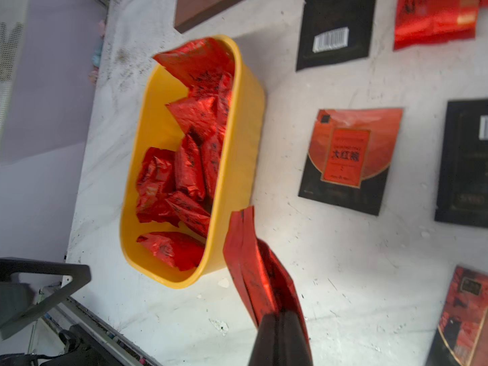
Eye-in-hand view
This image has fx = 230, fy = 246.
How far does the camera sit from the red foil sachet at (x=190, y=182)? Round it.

It's about 0.26 meters away.

